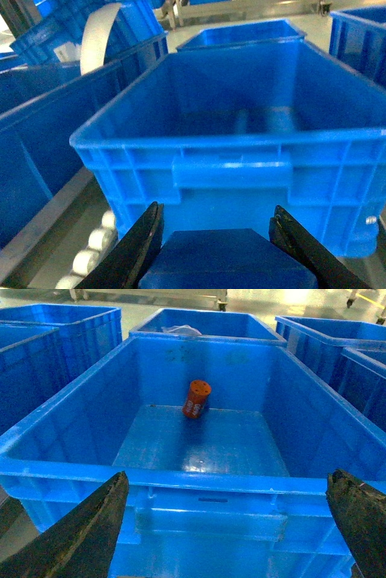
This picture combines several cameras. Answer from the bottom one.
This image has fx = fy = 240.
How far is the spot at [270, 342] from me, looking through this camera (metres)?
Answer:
0.511
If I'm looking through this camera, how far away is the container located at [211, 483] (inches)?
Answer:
6.1
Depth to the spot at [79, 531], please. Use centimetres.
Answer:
6.8
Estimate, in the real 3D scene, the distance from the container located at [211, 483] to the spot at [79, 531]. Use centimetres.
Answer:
9.8
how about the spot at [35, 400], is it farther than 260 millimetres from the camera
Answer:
Yes
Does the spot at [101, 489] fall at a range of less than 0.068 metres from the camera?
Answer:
No
